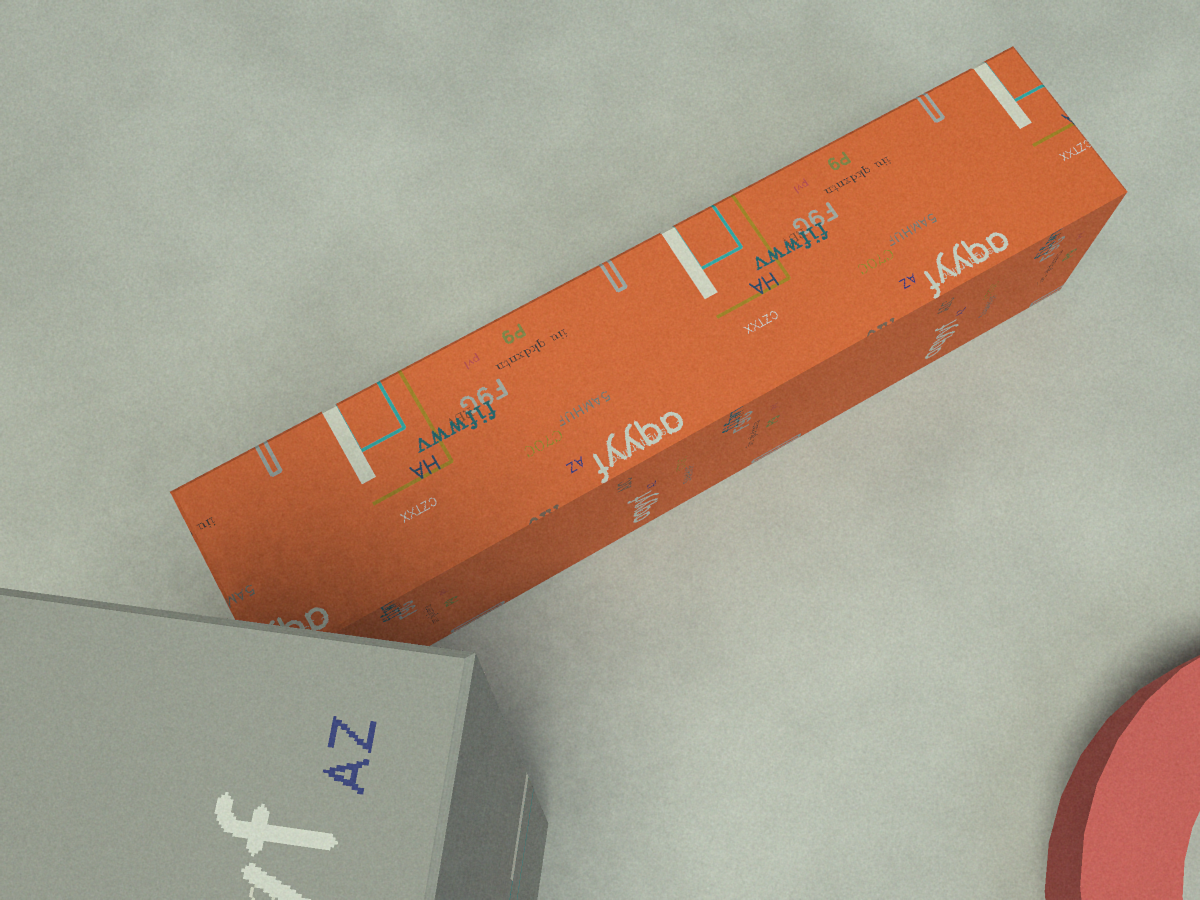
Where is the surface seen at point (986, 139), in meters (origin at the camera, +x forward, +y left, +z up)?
(0.306, -0.080, 0.064)

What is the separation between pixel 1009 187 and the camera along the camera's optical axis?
30.2 centimetres

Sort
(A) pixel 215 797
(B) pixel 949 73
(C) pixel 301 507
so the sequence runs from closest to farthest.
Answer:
(A) pixel 215 797 < (C) pixel 301 507 < (B) pixel 949 73

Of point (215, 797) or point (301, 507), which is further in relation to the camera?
point (301, 507)

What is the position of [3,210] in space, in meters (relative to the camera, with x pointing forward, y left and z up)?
(0.356, 0.144, 0.058)

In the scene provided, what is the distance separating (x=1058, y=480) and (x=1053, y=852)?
8.2 cm

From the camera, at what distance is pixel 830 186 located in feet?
0.991

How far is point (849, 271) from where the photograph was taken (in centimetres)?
29.6

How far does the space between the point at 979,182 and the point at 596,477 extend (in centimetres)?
10.1

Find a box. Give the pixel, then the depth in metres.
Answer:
[658,369], 0.289 metres

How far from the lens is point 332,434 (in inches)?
11.22

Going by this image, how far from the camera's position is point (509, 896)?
0.718 ft

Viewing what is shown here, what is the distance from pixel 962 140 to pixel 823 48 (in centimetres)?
7.7

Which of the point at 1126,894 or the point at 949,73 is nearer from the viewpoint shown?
the point at 1126,894

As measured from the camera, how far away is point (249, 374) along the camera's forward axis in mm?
342

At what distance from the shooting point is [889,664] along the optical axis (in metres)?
0.320

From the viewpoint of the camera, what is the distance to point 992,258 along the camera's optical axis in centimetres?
29.7

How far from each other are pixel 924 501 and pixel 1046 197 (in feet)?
0.238
